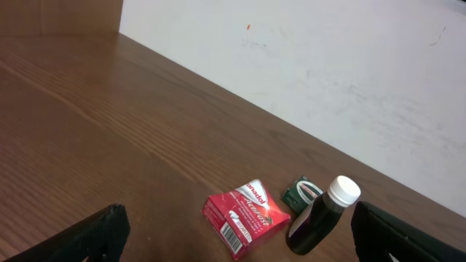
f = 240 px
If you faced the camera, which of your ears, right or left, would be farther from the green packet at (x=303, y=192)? right
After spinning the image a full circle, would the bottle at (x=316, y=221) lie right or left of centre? right
